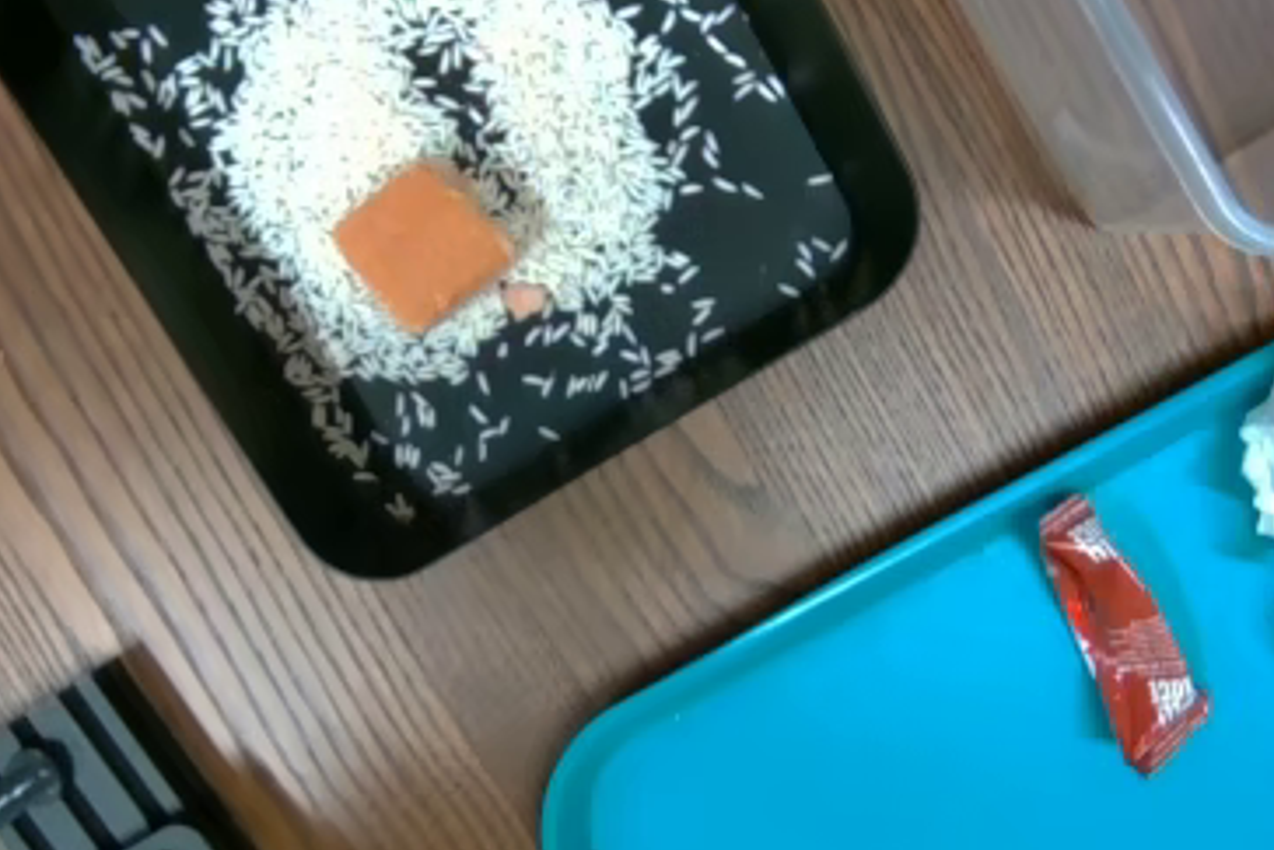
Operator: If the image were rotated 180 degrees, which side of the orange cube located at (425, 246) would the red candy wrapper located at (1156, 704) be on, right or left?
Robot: left
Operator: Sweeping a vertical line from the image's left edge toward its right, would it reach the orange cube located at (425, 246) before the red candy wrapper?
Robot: yes
